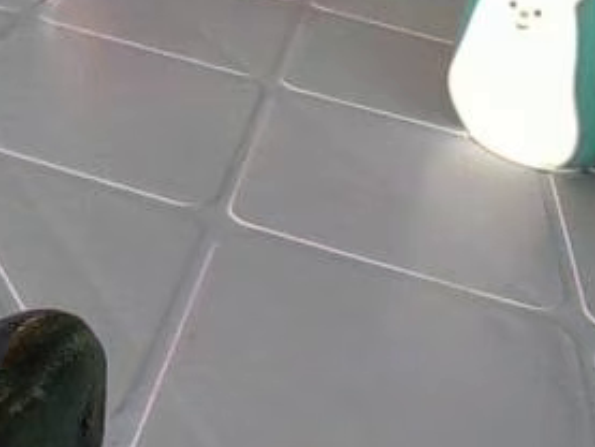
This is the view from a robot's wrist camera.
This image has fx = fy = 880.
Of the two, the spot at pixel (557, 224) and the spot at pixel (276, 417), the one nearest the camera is the spot at pixel (276, 417).
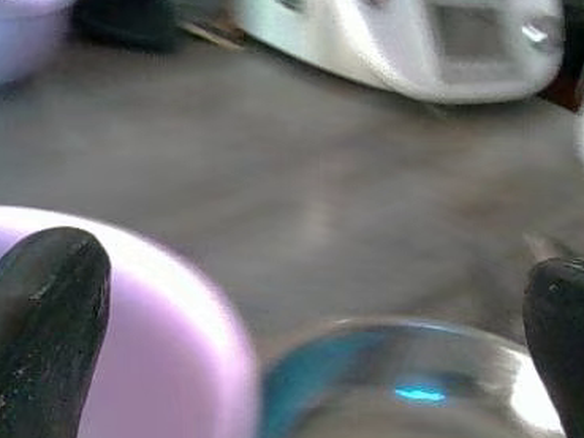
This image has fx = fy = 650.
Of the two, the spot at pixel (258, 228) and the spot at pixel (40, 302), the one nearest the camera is the spot at pixel (40, 302).
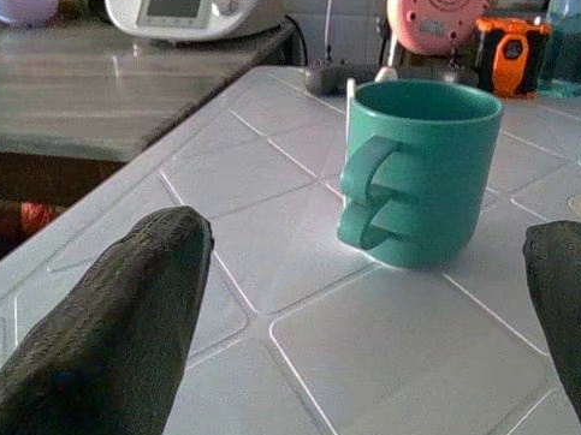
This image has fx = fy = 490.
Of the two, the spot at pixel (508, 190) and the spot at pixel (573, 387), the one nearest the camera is the spot at pixel (573, 387).
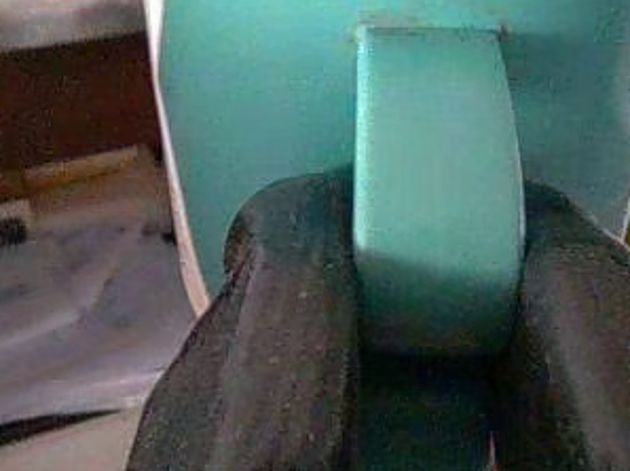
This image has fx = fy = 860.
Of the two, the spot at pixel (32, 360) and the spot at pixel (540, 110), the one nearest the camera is the spot at pixel (540, 110).
